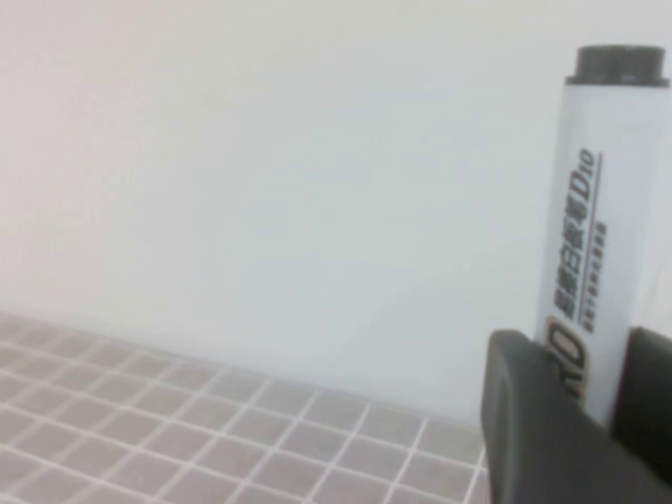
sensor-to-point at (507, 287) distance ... 461 millimetres.
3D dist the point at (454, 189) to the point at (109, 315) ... 398 millimetres.
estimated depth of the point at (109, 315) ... 668 millimetres.
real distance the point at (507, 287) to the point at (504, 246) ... 31 millimetres.
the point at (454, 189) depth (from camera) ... 455 millimetres.
